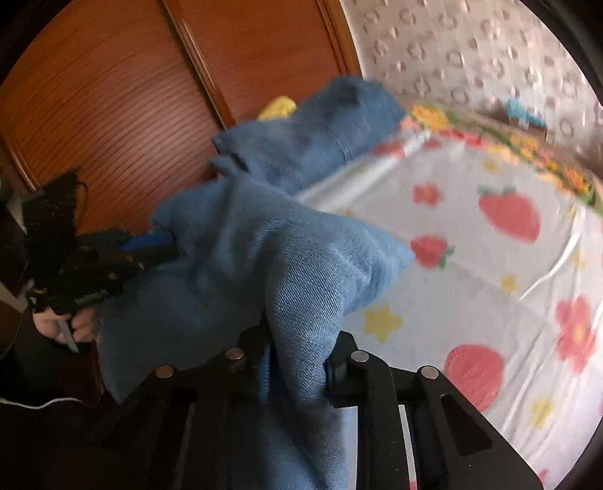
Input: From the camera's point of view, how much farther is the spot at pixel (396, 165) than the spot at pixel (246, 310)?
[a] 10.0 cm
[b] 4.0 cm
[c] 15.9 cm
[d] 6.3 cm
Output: a
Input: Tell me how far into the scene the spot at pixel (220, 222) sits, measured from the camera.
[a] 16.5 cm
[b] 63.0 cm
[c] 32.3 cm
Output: a
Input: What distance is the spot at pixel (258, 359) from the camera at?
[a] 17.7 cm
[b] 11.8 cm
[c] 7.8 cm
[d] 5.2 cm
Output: c
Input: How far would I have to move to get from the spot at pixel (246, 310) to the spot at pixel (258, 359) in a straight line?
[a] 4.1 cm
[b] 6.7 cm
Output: b
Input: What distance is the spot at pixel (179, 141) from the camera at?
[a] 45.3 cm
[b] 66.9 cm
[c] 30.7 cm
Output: b
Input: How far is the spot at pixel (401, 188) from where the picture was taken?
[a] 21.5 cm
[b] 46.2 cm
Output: a
